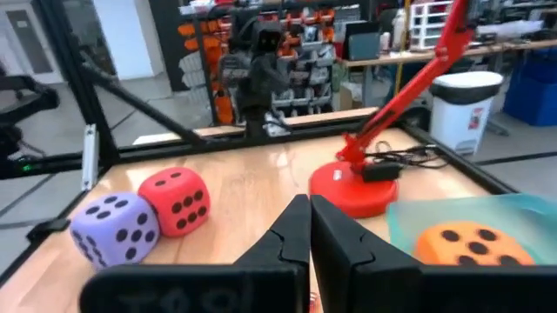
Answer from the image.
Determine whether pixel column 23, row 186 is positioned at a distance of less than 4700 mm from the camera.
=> yes
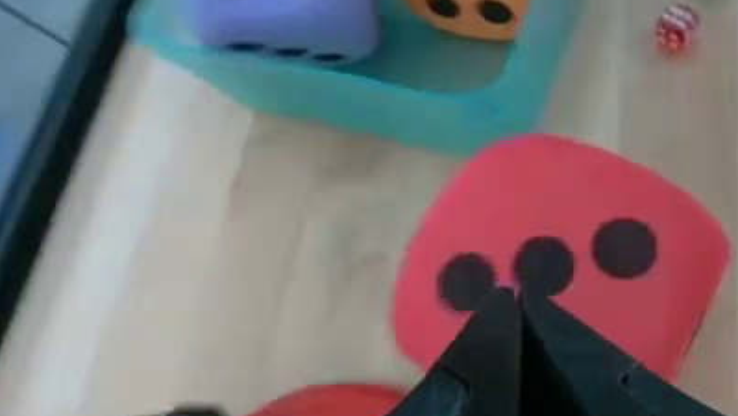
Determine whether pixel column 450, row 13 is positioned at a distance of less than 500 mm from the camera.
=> yes
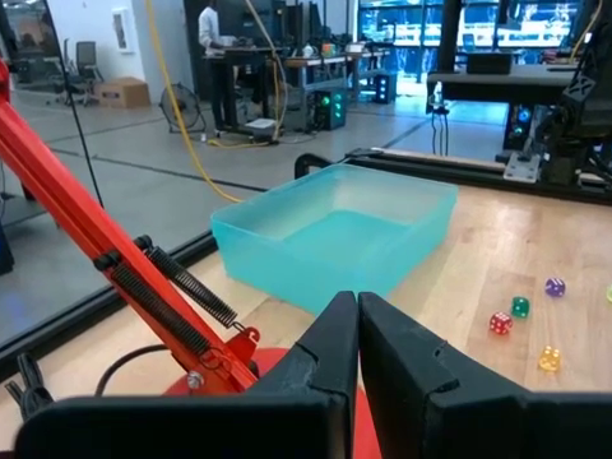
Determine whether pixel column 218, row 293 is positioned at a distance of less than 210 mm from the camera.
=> no
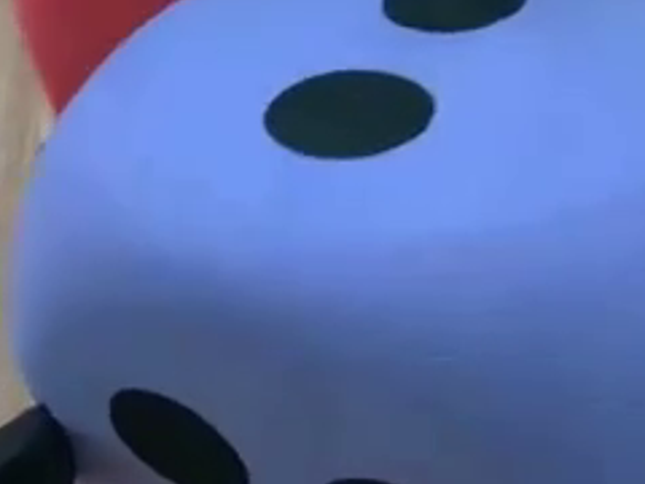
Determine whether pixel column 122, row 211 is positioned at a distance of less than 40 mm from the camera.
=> no
